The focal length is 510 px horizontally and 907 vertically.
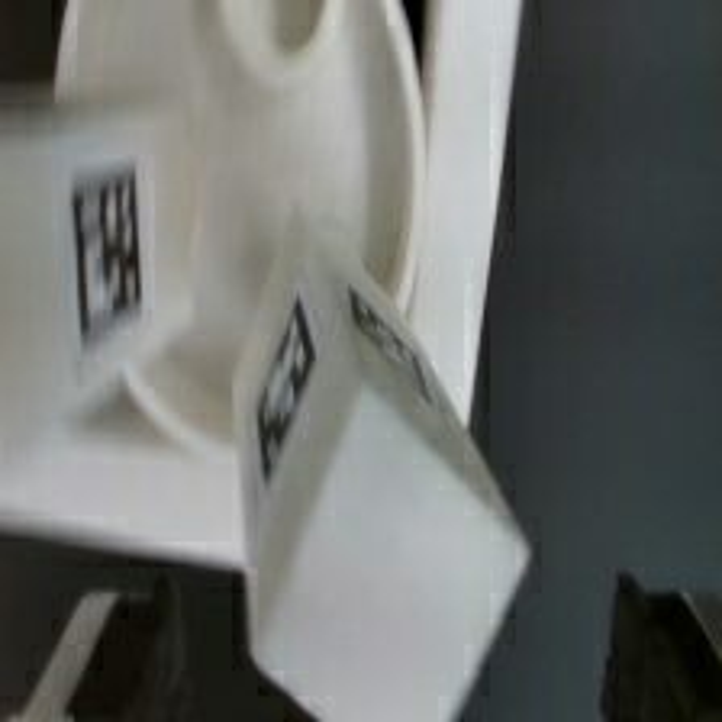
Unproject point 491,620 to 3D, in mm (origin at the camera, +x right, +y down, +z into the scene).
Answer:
(23, 27, 92)

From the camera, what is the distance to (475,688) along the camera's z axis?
0.213 m

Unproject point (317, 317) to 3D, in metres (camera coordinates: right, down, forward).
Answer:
(-0.010, -0.004, 0.106)

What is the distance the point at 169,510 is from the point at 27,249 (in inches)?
3.14

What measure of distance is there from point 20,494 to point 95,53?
0.080m

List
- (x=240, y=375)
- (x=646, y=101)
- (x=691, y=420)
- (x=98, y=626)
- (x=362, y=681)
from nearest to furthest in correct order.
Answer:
1. (x=98, y=626)
2. (x=362, y=681)
3. (x=240, y=375)
4. (x=646, y=101)
5. (x=691, y=420)

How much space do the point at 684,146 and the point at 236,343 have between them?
15.7cm

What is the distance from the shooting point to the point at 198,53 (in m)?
0.155

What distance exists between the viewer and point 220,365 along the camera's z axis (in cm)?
17.4

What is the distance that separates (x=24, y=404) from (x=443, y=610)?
0.079 meters

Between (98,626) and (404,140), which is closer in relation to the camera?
(98,626)

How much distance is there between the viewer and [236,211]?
0.165 metres

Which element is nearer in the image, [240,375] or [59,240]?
[59,240]

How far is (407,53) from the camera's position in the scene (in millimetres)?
137

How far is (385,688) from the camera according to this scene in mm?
93

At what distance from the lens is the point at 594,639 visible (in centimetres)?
21.0

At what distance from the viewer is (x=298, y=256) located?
126 millimetres

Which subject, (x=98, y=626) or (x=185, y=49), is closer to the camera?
(x=98, y=626)

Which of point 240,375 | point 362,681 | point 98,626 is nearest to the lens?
point 98,626

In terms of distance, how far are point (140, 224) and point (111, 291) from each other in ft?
0.043

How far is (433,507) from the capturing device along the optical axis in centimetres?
8.7

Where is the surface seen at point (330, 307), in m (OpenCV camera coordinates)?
(-0.007, -0.005, 0.102)

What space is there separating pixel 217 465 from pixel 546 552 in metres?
0.127
